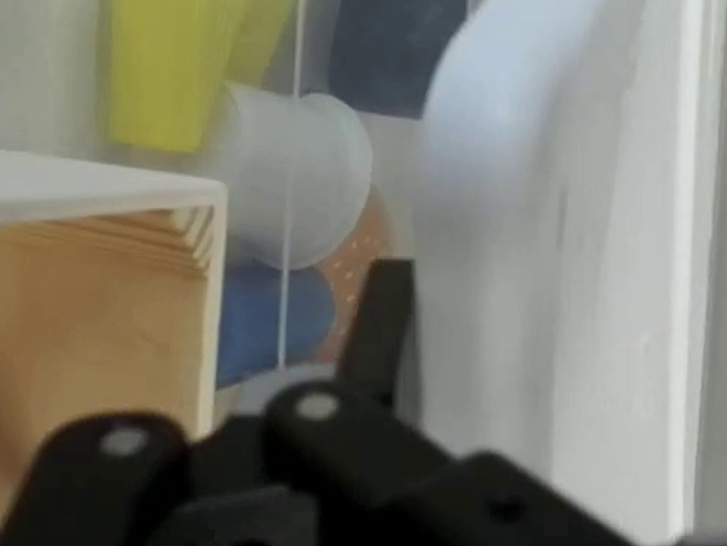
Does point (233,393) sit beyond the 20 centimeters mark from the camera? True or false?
True
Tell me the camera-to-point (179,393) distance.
Approx. 23.2 centimeters
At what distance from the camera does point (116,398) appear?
Approx. 24.0 centimeters
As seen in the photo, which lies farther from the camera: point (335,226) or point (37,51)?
Point (335,226)
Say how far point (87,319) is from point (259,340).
Approx. 7.5 centimeters
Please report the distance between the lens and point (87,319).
Approx. 24.2 centimeters
